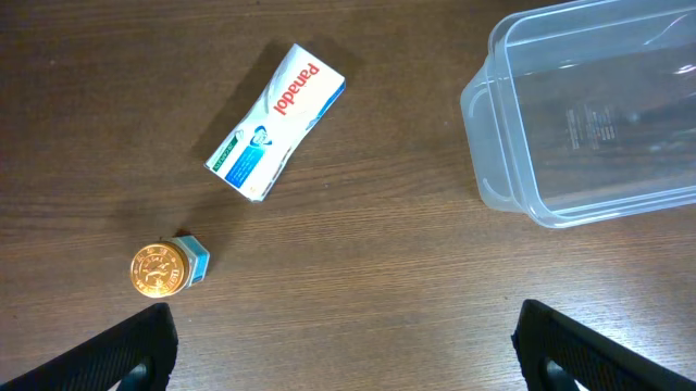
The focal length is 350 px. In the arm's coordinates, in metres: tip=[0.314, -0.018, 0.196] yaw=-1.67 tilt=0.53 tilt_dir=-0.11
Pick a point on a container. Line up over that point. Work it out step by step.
Container: at (579, 96)
Going straight down, the gripper lands at: (346, 254)
Offset right in the picture ~ 0.205 m
Offset up in the picture ~ 0.139 m
Picture right, in the arm's axes = (cos(yaw), sin(yaw)) = (cos(-1.67), sin(-1.67)) = (-0.099, -0.995)
Picture up, in the arm's axes = (-sin(yaw), cos(yaw)) = (0.995, -0.099)
Move = offset right * picture right + offset up * picture up = 0.205 * (-0.099, -0.995) + 0.139 * (0.995, -0.099) = (0.118, -0.218) m
New position = tip + move = (0.314, -0.018) + (0.118, -0.218) = (0.432, -0.236) m
Distance to move = sqrt(0.118**2 + (-0.218)**2) = 0.248 m
Lined up already (within 0.02 m)? 0.248 >= 0.02, so no
